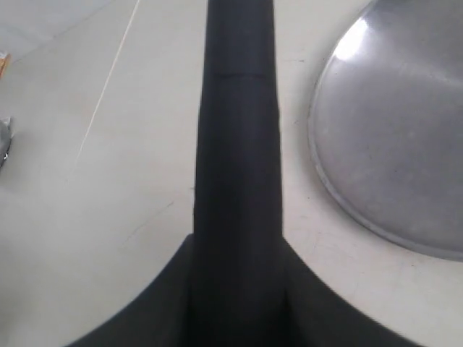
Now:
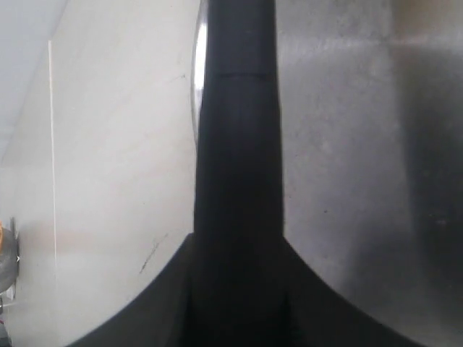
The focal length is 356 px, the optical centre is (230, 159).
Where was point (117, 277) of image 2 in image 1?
[161, 190]
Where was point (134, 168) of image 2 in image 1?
hidden
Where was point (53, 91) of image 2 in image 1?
[132, 29]
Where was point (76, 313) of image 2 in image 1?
[89, 213]
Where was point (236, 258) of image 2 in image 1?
on the gripper
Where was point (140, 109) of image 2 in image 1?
hidden
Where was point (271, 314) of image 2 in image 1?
on the gripper
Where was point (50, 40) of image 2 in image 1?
out of view
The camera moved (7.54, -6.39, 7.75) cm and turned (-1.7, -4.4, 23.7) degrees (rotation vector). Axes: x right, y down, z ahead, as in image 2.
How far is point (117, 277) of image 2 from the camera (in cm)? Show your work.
In image 1: (161, 190)
Lens distortion: small
Without the rotation = (161, 190) rotated by (1.7, 4.4, -23.7) degrees = (204, 199)
Disparity in x = 204 - 117 = 87 px
Pixels from centre = 204 - 230 = -26 px
Depth = (focal length · move right - pixels from centre · move ahead) / disparity = (356 · 7.54 - (-26) · 7.75) / 87 = (2684.24 - (-201.5)) / 87 = 2885.74 / 87 = 33.2 cm
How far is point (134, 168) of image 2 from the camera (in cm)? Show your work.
In image 1: hidden, so can't triangulate
Depth by eye ≈ 30.9 cm
